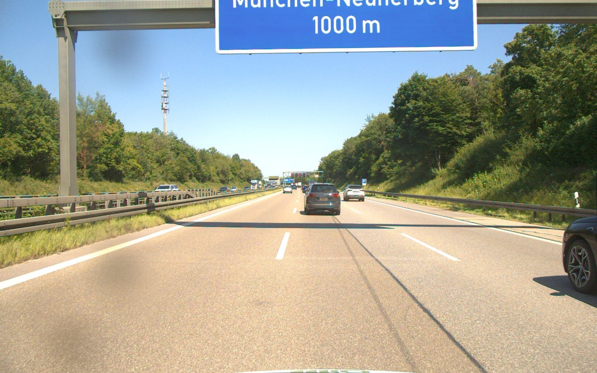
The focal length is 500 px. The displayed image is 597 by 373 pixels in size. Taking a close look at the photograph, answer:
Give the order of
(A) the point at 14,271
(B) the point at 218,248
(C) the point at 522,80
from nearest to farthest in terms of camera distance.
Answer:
(A) the point at 14,271 → (B) the point at 218,248 → (C) the point at 522,80

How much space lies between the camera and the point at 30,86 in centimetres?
6324

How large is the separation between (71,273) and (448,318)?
622cm

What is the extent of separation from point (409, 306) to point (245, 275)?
3200 mm

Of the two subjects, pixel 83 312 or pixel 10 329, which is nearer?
pixel 10 329

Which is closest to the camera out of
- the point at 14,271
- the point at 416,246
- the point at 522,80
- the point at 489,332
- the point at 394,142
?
the point at 489,332

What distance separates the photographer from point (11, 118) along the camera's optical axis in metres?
55.4

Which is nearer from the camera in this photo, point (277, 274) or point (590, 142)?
point (277, 274)

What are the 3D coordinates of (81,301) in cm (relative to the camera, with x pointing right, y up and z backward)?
(-288, -145, -651)

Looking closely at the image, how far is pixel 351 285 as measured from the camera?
784 centimetres

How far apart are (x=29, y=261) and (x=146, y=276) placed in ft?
9.97

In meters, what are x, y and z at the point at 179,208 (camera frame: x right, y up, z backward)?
(-6.00, -1.15, -24.23)

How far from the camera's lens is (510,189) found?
36.4 metres

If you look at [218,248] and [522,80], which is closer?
[218,248]

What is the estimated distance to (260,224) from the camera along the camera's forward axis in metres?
19.6

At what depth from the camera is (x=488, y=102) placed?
73.4m

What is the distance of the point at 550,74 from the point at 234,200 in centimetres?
2380

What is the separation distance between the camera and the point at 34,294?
22.6 feet

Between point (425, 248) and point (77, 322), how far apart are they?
8.79 meters

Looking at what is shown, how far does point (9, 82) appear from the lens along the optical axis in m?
63.4

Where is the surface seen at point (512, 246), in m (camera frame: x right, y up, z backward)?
(5.48, -1.57, -13.15)

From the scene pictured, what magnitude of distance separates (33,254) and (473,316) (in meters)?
8.45

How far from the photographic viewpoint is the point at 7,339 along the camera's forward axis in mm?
4969
